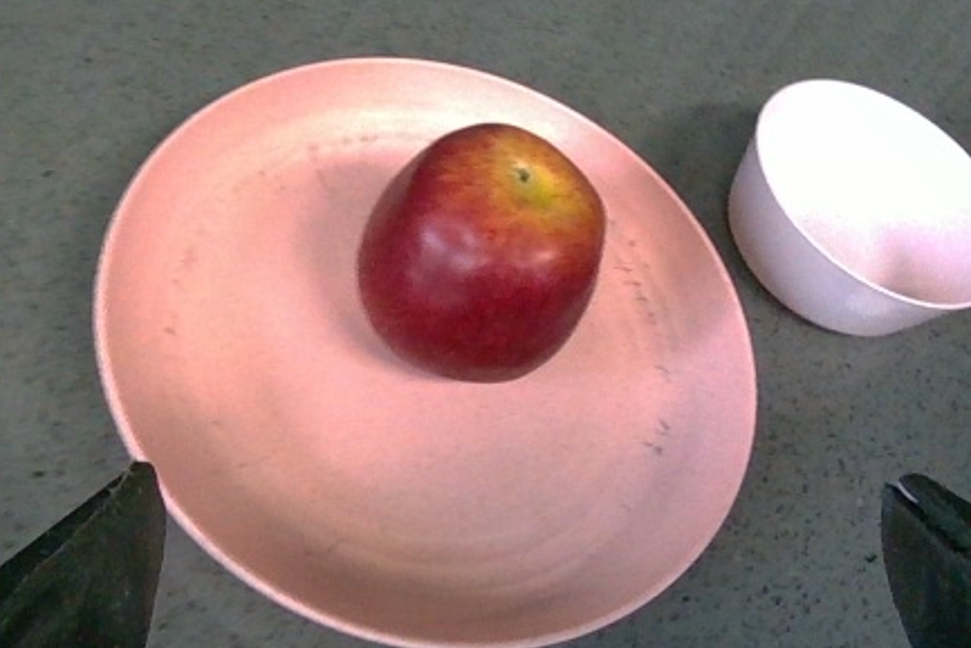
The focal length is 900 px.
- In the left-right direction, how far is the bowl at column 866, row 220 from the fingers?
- 194 millimeters right.
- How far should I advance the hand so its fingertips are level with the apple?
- 156 millimeters.
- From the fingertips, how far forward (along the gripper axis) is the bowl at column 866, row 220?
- 305 millimeters.
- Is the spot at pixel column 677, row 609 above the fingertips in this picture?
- No.
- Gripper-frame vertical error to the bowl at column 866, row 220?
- 102 millimeters down.
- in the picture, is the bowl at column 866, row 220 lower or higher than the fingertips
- Higher.
